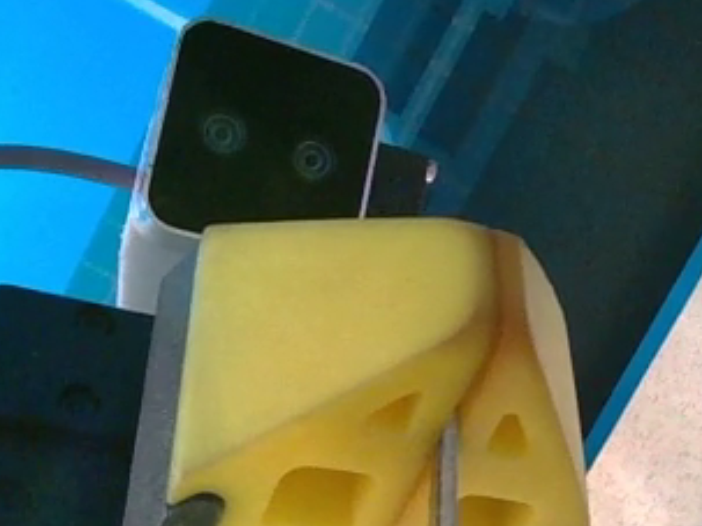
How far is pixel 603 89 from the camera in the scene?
0.701 meters

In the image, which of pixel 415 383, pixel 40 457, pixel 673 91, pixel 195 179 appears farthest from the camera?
pixel 673 91

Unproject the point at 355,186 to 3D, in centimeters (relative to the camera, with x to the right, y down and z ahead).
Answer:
(0.1, -1.5, 18.0)

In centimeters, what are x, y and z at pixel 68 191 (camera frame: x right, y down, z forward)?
(-21.0, -5.2, 70.6)

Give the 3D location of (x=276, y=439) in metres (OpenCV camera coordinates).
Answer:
(-0.007, 0.017, 0.086)

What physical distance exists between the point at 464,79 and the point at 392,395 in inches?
25.29

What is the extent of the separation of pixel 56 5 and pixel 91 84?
61mm

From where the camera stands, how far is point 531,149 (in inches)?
27.78

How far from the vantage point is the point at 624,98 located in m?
0.702

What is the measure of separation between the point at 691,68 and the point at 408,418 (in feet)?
2.249

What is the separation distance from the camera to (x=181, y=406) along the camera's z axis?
9.2cm

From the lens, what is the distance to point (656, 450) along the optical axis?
54.3 cm

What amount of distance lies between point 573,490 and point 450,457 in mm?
18

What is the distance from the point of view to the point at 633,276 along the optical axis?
71.0 centimetres

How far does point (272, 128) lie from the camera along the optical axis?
178 millimetres

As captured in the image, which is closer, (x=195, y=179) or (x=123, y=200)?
(x=195, y=179)

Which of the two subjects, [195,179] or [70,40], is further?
[70,40]

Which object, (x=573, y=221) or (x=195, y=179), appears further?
(x=573, y=221)

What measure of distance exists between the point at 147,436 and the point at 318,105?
3.49 inches

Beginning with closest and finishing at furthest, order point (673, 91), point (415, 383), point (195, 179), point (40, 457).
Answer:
point (415, 383) < point (40, 457) < point (195, 179) < point (673, 91)

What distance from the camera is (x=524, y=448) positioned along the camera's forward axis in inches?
3.59

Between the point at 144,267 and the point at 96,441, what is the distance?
4.4 cm

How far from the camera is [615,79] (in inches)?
27.60
